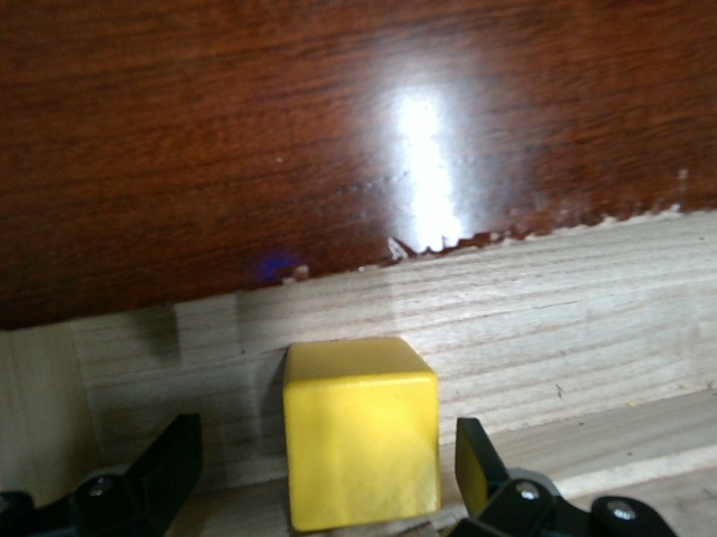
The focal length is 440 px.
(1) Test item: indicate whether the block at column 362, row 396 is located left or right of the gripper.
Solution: The answer is right.
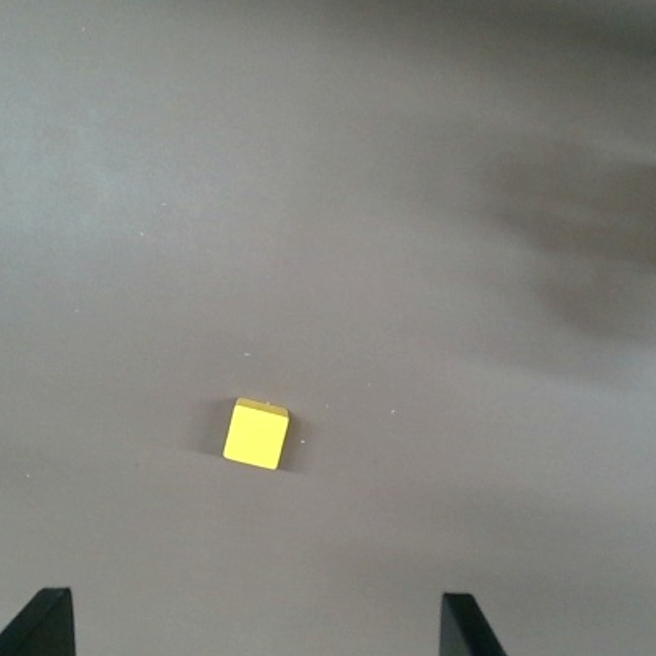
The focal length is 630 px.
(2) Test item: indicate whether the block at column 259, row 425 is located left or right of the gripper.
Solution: The answer is left.
